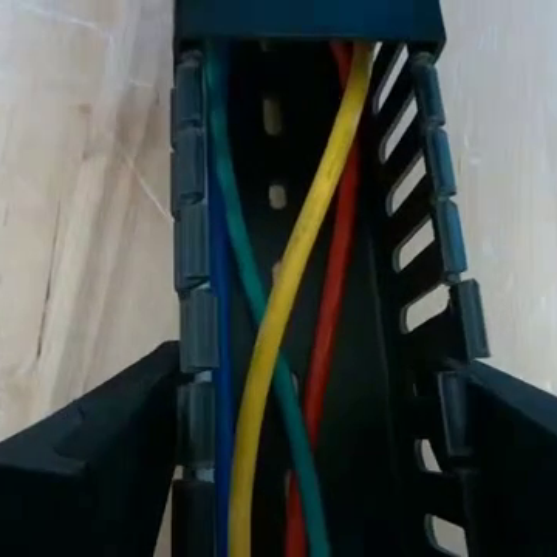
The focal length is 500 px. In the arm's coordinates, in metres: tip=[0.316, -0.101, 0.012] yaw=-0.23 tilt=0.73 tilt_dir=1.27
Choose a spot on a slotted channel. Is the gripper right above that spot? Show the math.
Slotted channel: pixel (444, 249)
Spot straight below the gripper: (290, 371)
Error right in the image: about 0.024 m
Error up in the image: about 0.016 m
Image right, in the arm's axes = (cos(yaw), sin(yaw)) = (cos(-0.23), sin(-0.23)) = (0.974, -0.228)
Image up, in the arm's axes = (-sin(yaw), cos(yaw)) = (0.228, 0.974)
Move = error right * image right + error up * image up = 0.024 * (0.974, -0.228) + 0.016 * (0.228, 0.974) = (0.027, 0.010) m
Goal = tip + move = (0.316, -0.101) + (0.027, 0.010) = (0.343, -0.091) m
Distance to move = sqrt(0.027^2 + 0.010^2) = 0.029 m
Lined up (within 0.02 m)? 0.029 >= 0.02, so no
